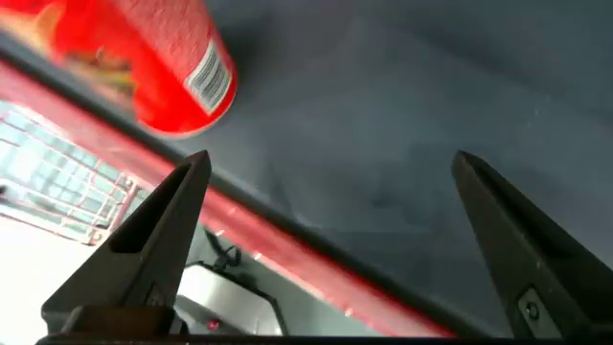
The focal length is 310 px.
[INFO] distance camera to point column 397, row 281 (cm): 15.6
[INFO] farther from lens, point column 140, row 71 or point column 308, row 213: point column 308, row 213
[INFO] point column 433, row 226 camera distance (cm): 16.4
